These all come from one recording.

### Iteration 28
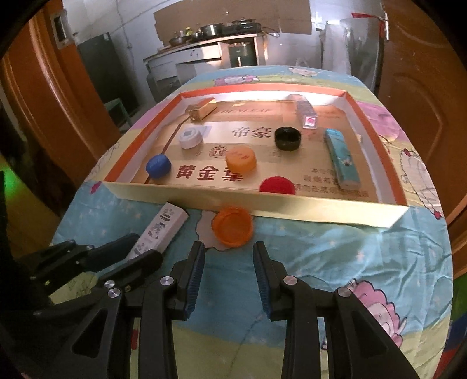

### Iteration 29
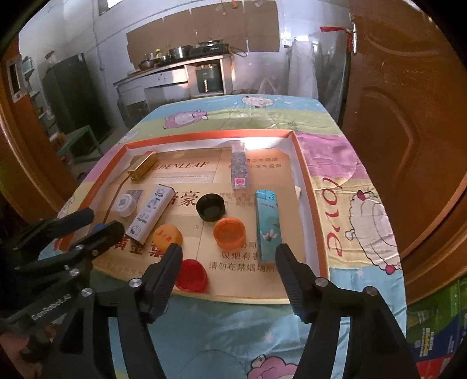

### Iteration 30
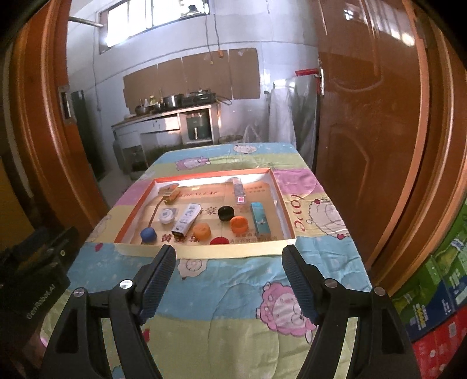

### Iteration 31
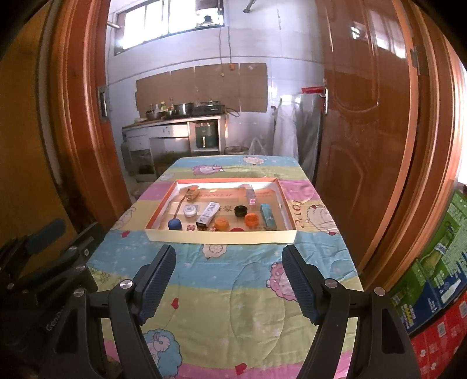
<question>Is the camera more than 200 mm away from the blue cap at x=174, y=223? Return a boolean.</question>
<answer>True</answer>
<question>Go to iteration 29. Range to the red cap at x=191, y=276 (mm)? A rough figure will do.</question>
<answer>143 mm.</answer>
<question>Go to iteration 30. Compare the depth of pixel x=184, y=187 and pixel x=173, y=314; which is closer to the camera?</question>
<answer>Pixel x=173, y=314.</answer>
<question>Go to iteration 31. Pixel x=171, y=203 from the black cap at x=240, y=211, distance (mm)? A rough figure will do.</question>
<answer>185 mm.</answer>
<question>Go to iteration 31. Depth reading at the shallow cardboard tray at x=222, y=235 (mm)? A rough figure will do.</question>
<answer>325 mm.</answer>
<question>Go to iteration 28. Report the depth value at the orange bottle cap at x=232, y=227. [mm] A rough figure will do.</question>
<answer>138 mm.</answer>
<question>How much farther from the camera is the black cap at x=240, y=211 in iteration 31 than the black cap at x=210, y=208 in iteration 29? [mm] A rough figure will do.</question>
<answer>215 mm.</answer>
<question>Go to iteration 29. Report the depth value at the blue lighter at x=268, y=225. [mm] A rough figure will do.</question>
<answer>166 mm.</answer>
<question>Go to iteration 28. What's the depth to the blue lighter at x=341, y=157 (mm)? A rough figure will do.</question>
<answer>151 mm.</answer>
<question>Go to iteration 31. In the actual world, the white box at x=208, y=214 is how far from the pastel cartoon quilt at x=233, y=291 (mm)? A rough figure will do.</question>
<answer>191 mm.</answer>
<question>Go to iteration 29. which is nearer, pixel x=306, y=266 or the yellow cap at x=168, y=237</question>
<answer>Pixel x=306, y=266.</answer>
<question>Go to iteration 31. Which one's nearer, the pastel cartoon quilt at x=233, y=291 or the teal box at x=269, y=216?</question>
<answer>The pastel cartoon quilt.</answer>
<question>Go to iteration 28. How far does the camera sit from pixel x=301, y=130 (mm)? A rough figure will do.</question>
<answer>199 mm.</answer>
